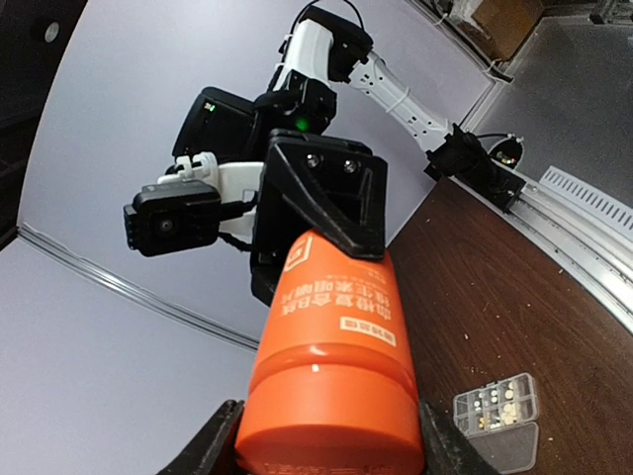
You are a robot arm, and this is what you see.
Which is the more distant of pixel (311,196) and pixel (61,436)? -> pixel (61,436)
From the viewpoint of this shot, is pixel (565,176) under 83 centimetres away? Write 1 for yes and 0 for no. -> 1
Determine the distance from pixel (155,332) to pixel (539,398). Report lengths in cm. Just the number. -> 89.2
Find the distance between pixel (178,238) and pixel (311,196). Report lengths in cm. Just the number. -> 8.2
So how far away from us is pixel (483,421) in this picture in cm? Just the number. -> 38.8
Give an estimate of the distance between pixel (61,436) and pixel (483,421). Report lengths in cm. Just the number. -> 75.3
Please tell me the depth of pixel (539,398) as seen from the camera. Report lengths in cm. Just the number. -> 33.9
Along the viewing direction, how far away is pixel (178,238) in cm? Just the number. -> 17.3
